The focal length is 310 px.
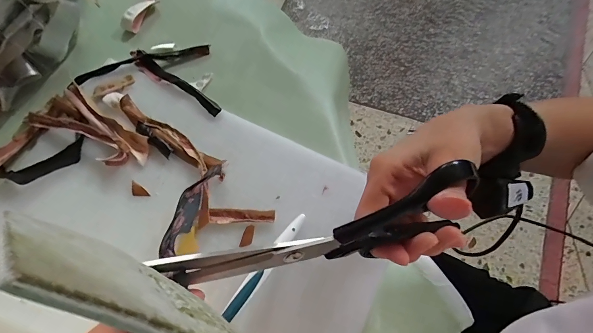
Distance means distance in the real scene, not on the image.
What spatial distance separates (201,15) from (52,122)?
20.9 centimetres

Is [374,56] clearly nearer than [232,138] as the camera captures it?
No

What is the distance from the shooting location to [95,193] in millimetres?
309

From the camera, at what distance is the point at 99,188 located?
312 millimetres

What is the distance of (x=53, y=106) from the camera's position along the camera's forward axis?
1.131 feet

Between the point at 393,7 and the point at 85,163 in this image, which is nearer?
the point at 85,163

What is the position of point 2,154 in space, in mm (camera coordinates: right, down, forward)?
(-308, -13, 329)

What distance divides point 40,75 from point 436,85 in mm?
1145

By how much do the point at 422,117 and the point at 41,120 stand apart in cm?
105.8

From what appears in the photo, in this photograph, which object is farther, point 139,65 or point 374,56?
point 374,56

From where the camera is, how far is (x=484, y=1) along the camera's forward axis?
4.177ft

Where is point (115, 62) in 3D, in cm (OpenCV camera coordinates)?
(-20.8, -11.9, 36.0)

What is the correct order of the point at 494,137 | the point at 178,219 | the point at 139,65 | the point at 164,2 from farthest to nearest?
the point at 164,2 → the point at 139,65 → the point at 494,137 → the point at 178,219

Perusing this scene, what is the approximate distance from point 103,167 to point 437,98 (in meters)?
1.10

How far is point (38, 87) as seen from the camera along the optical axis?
1.194ft

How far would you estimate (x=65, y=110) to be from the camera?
0.34 meters

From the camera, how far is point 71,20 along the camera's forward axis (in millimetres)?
365

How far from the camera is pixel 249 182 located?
306mm

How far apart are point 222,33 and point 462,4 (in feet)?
4.28

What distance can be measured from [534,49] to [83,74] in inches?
56.35

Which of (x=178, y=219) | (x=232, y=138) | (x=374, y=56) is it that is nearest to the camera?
(x=178, y=219)

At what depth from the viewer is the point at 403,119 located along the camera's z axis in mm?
1098

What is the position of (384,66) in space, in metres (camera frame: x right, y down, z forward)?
(0.334, -0.381, 1.200)
